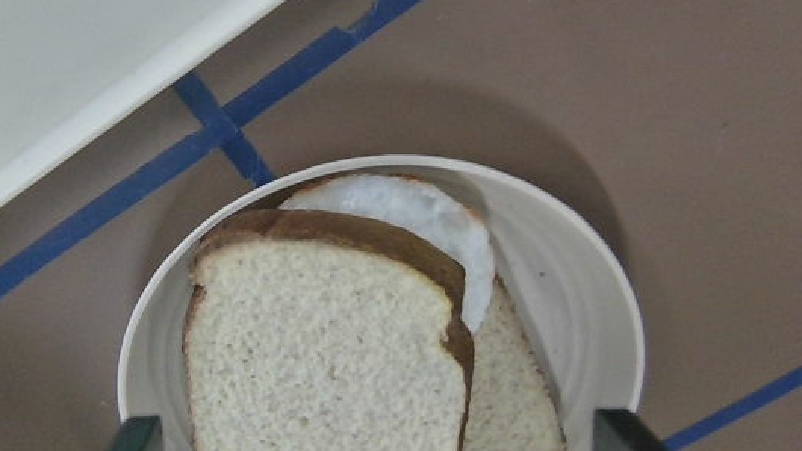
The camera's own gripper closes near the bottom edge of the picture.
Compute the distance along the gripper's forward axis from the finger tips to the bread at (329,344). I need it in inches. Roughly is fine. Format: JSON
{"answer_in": 3}

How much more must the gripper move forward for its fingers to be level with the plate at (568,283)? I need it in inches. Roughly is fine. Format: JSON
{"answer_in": 4}

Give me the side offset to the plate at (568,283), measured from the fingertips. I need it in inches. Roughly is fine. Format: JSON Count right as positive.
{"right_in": 3}

